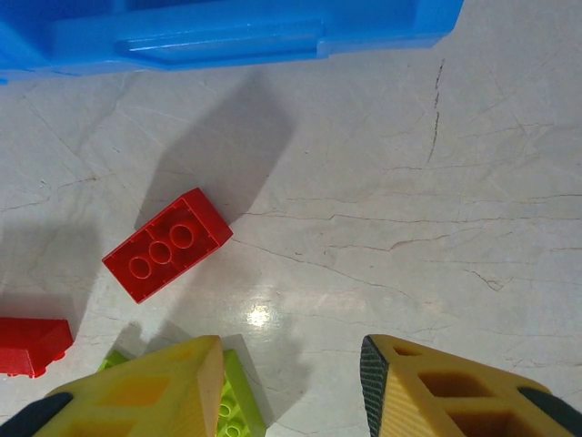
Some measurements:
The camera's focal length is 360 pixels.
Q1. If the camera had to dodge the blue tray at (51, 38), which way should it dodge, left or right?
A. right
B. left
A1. A

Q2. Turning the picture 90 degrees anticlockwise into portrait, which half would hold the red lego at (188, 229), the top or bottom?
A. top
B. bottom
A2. B

